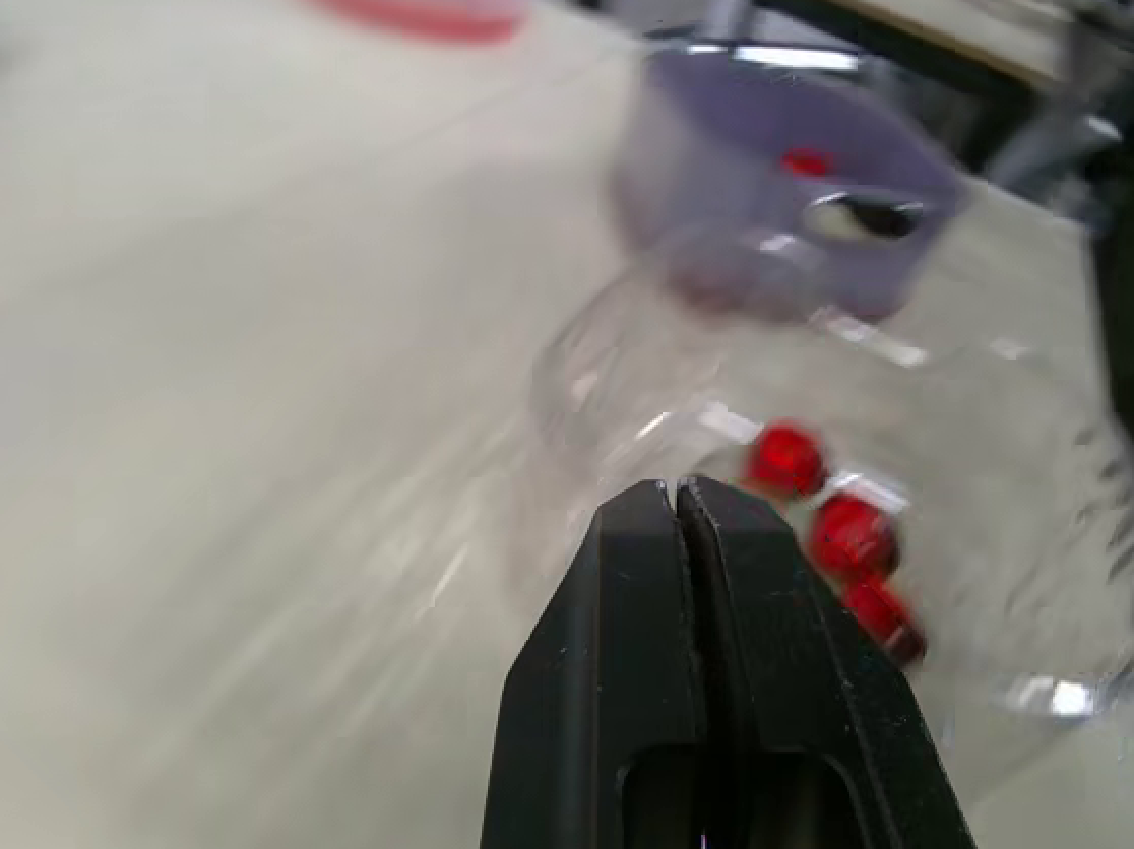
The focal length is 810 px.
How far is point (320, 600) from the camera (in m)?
0.212
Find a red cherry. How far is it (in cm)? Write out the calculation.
Pixel: (785, 464)
Opposite edges: (748, 460), (822, 460)
Apparent span = 822 - 748 = 74 px
Actual span: about 2.6 cm
Distance from the camera = focal length * actual span / apparent span = 810 * 2.6 / 74 = 28.5 cm
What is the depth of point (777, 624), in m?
0.067
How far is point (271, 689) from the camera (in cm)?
19.0
